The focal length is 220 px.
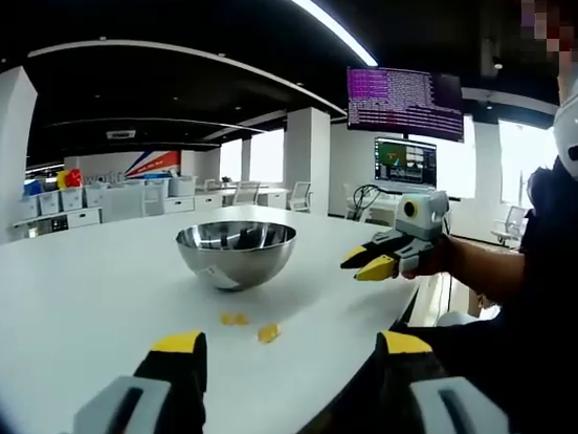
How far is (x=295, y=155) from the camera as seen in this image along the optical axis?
483.3 centimetres

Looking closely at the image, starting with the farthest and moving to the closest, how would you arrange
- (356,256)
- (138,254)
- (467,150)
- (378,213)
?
(467,150) → (378,213) → (138,254) → (356,256)

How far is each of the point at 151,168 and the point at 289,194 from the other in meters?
4.88

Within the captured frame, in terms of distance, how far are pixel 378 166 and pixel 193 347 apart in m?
1.07

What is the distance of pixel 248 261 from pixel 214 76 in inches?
152.84

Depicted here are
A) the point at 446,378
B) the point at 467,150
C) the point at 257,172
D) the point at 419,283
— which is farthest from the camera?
the point at 257,172

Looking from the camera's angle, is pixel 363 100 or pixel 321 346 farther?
pixel 363 100

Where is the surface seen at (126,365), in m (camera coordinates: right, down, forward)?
(-0.170, 0.149, 0.142)

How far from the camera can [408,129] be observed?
90.2 cm

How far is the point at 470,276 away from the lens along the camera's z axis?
278 mm

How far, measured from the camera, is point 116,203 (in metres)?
1.12

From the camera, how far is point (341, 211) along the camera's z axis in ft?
16.98

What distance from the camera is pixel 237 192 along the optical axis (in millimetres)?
2883

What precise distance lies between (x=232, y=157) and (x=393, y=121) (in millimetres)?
5585

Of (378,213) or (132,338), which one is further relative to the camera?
(378,213)

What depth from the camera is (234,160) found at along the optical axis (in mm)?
5966

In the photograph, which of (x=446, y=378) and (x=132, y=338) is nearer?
(x=446, y=378)

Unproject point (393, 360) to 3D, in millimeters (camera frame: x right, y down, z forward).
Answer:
(43, 58, 69)

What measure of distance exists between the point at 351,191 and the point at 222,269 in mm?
2887

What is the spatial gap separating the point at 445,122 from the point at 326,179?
4.21m

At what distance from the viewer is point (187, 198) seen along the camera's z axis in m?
2.46

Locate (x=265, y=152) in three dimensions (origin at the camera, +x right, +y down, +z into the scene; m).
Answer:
(-0.625, -1.711, 5.688)

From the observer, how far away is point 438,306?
59.66 inches
